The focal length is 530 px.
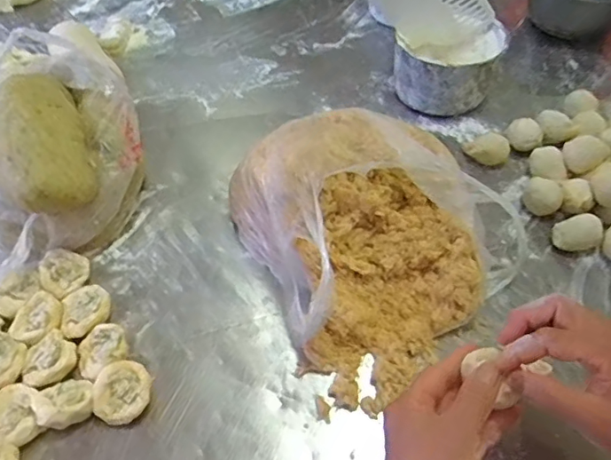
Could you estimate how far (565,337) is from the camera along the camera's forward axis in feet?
1.237

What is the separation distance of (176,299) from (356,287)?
18.9cm

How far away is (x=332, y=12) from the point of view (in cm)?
88.9

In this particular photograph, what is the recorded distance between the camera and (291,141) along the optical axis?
542 millimetres

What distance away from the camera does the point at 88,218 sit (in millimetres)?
561

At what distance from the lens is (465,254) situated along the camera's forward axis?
52.2 centimetres

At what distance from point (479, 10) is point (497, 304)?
378mm

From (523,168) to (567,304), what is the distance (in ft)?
1.001

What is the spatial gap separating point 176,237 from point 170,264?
0.036 m

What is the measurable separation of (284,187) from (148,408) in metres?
0.237

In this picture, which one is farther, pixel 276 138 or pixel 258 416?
pixel 276 138

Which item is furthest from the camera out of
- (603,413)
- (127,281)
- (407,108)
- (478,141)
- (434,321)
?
(407,108)

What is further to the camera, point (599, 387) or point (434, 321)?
point (434, 321)

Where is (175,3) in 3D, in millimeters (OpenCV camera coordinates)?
(-230, -398, 921)

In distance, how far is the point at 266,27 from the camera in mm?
849

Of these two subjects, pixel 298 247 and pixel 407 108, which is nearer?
pixel 298 247

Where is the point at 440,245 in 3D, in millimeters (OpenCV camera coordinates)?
(135, 15, 530)

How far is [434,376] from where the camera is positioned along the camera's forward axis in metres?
0.412

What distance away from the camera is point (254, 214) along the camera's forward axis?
1.827ft

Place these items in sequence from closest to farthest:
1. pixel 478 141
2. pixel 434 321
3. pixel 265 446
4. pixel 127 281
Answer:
pixel 265 446 → pixel 434 321 → pixel 127 281 → pixel 478 141

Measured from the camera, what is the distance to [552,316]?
40.2 cm

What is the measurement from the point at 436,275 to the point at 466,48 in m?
0.381

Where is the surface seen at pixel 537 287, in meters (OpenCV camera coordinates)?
(0.245, 0.060, 0.560)
